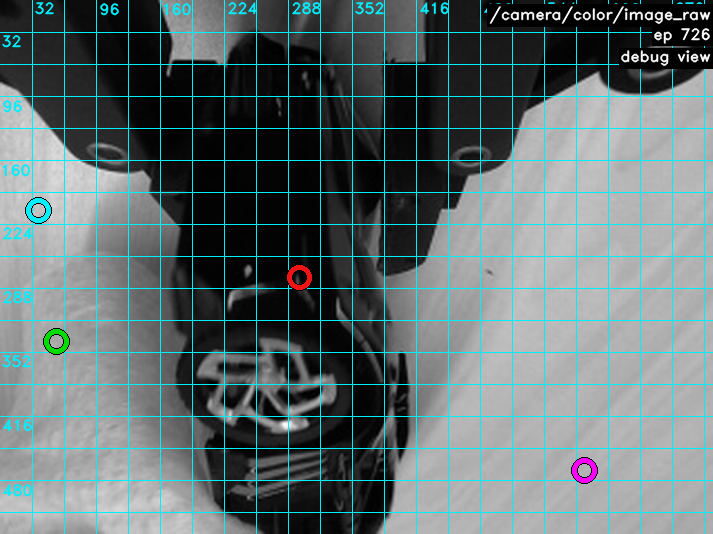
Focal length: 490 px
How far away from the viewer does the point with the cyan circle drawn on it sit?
about 11.5 centimeters
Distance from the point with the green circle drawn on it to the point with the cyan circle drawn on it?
about 3.7 centimeters
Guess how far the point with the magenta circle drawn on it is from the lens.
about 19.1 centimeters
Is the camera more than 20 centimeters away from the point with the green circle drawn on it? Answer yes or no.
no
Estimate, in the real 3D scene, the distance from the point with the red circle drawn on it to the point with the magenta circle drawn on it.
about 18.9 centimeters
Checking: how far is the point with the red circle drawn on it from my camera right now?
about 5.0 centimeters
